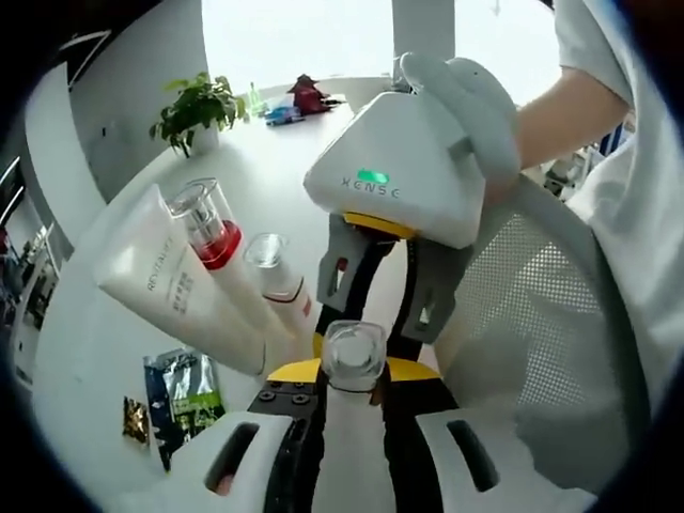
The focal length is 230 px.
Can you tell how far the spot at (223, 100) is from the camera? In metres, please. Return JSON. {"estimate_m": 0.579}
How far into the scene is the potted plant at (196, 106), counting from the camera? In metres, please. Return JSON. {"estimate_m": 0.531}
What is the distance between the camera and the spot at (289, 307)? In metres, please. Return JSON. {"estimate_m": 0.162}
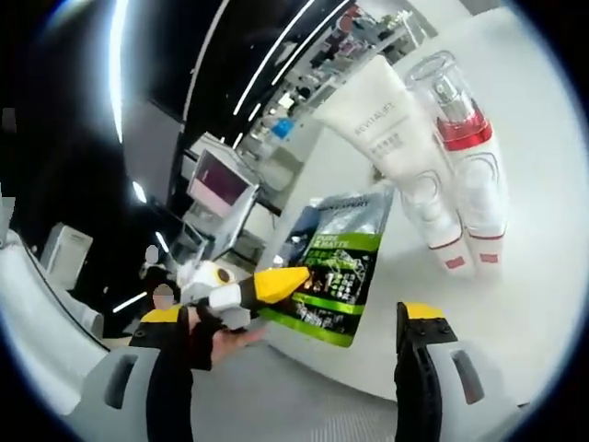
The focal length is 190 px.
Can you tell how far the spot at (357, 322) is from the camera? In metres, please. Return JSON. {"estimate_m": 0.115}
How far into the scene is the white tube at (391, 128), counting from the camera? In metres, please. Return JSON. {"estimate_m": 0.098}
What is the distance between the camera and the spot at (392, 223)? In metres, please. Return JSON. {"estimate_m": 0.255}
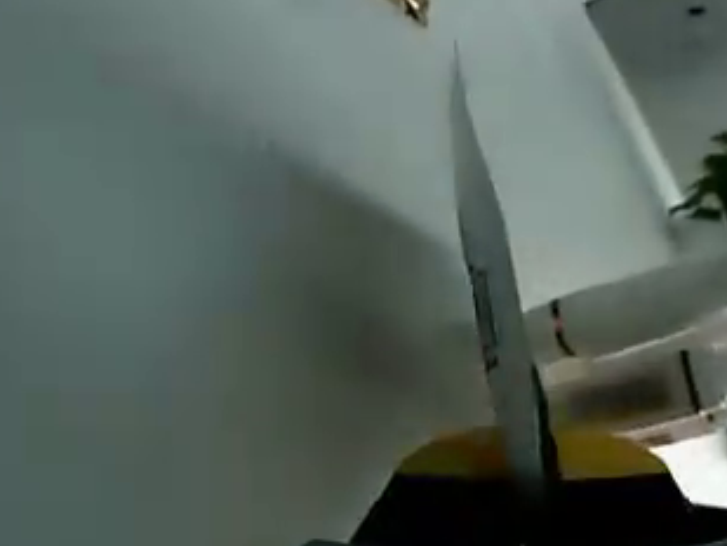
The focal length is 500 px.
Can you tell how far the tube at (699, 302) is from the camera? In metres, please. Return JSON. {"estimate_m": 0.161}
How far into the scene is the spot at (718, 85), counting from the camera? In metres, please. Return JSON. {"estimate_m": 2.258}
What is the distance between the camera and the spot at (643, 309)? In metres, please. Return JSON. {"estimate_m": 0.177}
